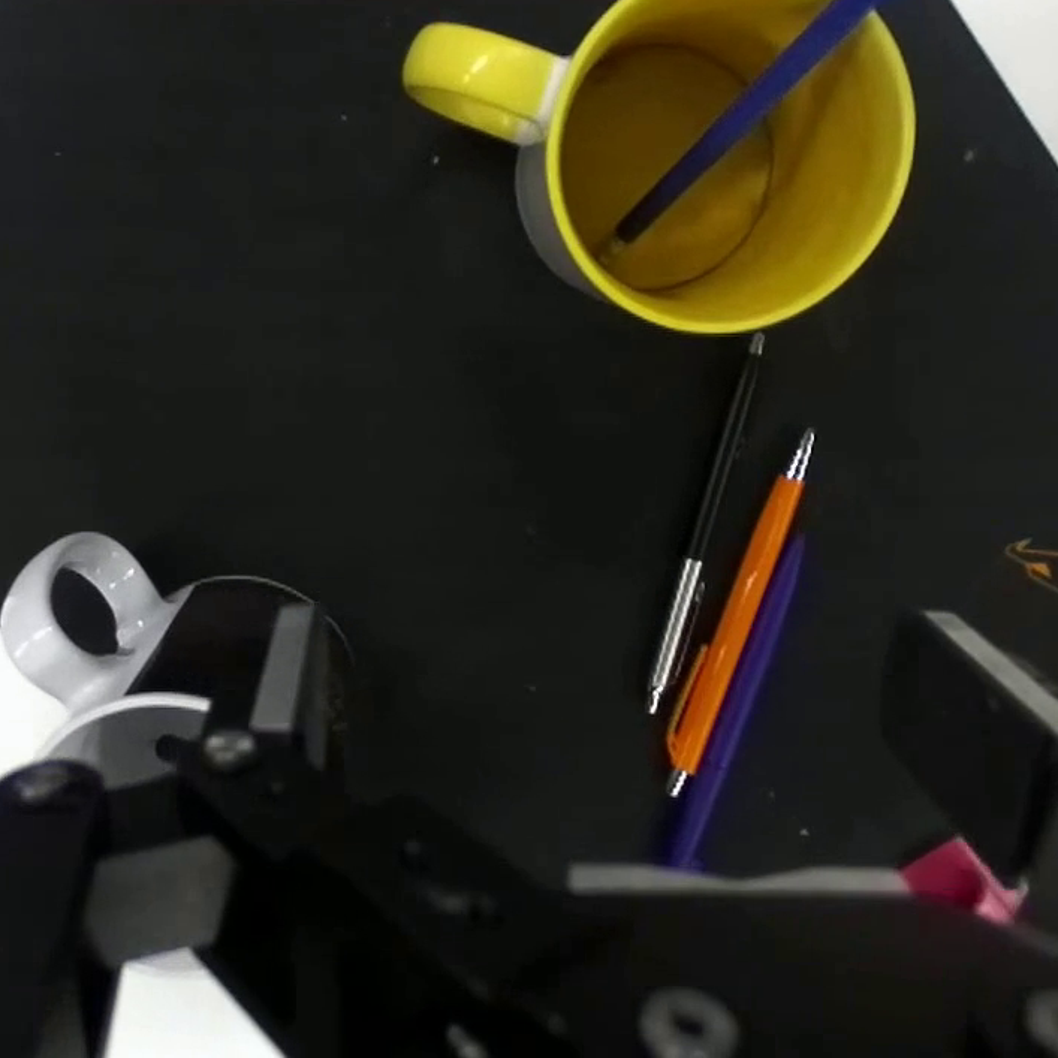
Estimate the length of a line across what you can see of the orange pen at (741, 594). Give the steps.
Actual span ≈ 13.7 cm
Edges: (667, 787), (805, 431)
Span in the image = sqrt((805 - 667)^2 + (787 - 431)^2) = 382 px
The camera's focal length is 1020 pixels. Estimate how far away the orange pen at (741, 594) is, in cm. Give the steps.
Depth = focal length * actual span / span in the image = 1020 * 13.7 / 382 = 36.6 cm
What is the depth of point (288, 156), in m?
0.326
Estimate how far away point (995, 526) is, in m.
0.348
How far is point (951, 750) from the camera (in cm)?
14.0
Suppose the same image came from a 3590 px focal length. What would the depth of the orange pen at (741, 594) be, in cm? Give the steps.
Depth = focal length * actual span / span in the image = 3590 * 13.7 / 382 = 128.8 cm
